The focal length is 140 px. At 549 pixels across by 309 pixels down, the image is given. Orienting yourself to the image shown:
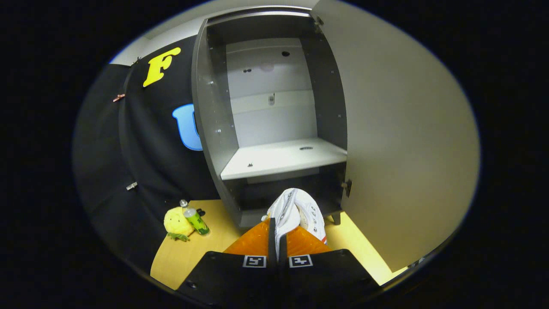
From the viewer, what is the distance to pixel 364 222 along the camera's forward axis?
261 mm

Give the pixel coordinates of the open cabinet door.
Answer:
[399,128]

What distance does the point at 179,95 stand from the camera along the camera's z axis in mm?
479

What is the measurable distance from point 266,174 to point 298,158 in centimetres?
9.5

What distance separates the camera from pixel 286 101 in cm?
49.7

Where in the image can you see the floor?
[202,252]

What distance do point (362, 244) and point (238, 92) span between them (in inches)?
30.11

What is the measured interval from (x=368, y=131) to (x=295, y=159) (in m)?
0.190

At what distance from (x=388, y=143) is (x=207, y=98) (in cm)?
38.2

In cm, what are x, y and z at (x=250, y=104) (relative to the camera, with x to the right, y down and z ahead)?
(-10.4, -24.2, 48.4)

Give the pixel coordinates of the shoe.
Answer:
(296, 212)

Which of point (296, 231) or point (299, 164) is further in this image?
point (299, 164)

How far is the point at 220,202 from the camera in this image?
0.653 metres

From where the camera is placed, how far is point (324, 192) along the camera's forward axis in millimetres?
472

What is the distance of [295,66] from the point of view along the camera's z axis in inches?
17.22

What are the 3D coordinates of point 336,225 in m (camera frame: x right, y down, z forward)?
(0.216, 0.279, 0.438)

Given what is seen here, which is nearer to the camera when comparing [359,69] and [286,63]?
[359,69]

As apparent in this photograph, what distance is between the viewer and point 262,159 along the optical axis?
38.5 centimetres

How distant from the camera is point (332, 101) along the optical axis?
0.364m

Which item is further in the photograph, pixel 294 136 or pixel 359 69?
pixel 294 136
